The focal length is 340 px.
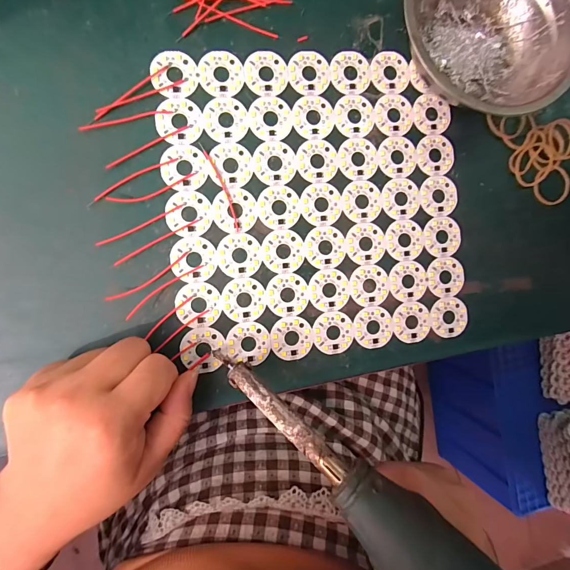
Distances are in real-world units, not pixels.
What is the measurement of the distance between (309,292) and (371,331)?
2.19 inches

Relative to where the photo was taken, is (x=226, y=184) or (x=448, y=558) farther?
(x=226, y=184)

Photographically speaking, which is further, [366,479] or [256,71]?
[256,71]

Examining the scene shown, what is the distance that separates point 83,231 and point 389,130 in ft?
0.736

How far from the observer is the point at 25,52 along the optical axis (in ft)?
0.661

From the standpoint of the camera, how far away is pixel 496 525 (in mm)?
1241

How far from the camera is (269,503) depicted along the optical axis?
0.278 metres

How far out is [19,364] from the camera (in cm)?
20.9

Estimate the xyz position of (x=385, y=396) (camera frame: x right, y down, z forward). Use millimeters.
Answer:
(116, 128, 403)

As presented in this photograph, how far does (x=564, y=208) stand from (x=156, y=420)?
1.132ft

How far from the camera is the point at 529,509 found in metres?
0.858

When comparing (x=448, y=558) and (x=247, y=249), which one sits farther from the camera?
(x=247, y=249)

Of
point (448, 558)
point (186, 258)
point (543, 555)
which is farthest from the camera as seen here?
point (543, 555)

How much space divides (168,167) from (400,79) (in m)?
0.180

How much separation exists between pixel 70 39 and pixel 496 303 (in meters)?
0.353

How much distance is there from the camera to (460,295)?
268 millimetres

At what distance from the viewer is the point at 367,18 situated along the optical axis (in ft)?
0.801

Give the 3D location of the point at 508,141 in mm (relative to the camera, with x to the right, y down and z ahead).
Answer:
(174, -112, 269)

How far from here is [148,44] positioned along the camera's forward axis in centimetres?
21.8

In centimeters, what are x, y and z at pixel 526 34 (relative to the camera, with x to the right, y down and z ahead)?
(17.8, -18.5, 25.3)

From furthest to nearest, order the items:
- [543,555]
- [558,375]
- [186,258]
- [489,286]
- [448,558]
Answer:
[543,555], [558,375], [489,286], [186,258], [448,558]

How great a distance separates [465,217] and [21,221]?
30.7 centimetres

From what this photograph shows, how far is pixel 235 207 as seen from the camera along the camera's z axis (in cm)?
23.0
